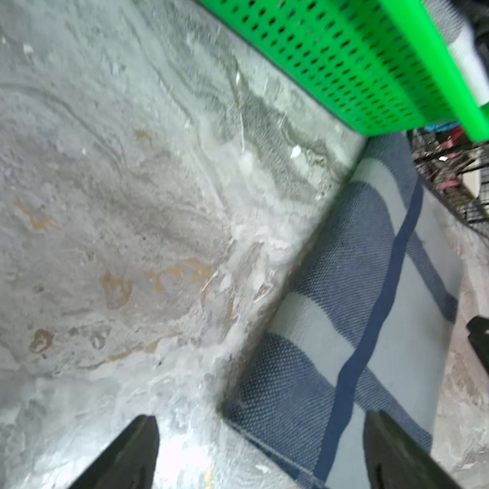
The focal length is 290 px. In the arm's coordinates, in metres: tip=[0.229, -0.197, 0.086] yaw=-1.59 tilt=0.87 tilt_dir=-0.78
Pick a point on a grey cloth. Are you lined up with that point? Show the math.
Grey cloth: pixel (351, 351)
Going straight down, the gripper lands at: (175, 374)
Error right in the picture ≈ 0.127 m
Error up in the picture ≈ -0.002 m
Picture right, in the arm's axes = (cos(yaw), sin(yaw)) = (cos(-1.59), sin(-1.59)) = (-0.019, -1.000)
Picture up, in the arm's axes = (-sin(yaw), cos(yaw)) = (1.000, -0.019)
Move = error right × picture right + error up × picture up = 0.127 × (-0.019, -1.000) + (-0.002) × (1.000, -0.019) = (-0.004, -0.127) m
New position = tip + move = (0.229, -0.197) + (-0.004, -0.127) = (0.225, -0.324) m
Distance to move = √((-0.004)² + (-0.127)²) = 0.127 m
Lined up (within 0.02 m)? 0.127 ≥ 0.02, so no
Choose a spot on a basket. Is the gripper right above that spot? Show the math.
Basket: pixel (363, 52)
Going straight down, the gripper lands at: (175, 374)
Error right in the picture ≈ 0.084 m
Error up in the picture ≈ 0.175 m
Picture right, in the arm's axes = (cos(yaw), sin(yaw)) = (cos(-1.59), sin(-1.59)) = (-0.019, -1.000)
Picture up, in the arm's axes = (-sin(yaw), cos(yaw)) = (1.000, -0.019)
Move = error right × picture right + error up × picture up = 0.084 × (-0.019, -1.000) + 0.175 × (1.000, -0.019) = (0.173, -0.087) m
New position = tip + move = (0.229, -0.197) + (0.173, -0.087) = (0.402, -0.284) m
Distance to move = √(0.173² + (-0.087)²) = 0.194 m
Lined up (within 0.02 m)? 0.194 ≥ 0.02, so no
